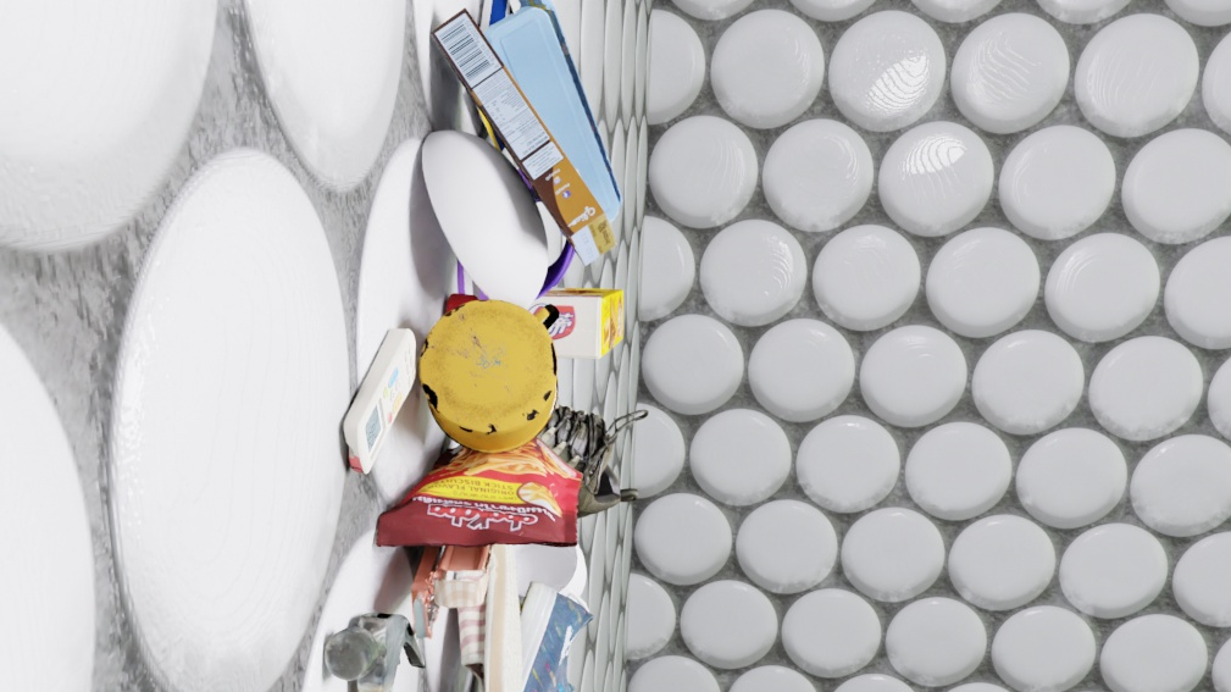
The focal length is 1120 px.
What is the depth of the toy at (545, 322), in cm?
93.1
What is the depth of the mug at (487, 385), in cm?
81.5
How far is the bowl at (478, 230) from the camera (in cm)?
85.0
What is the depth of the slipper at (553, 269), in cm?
106.5
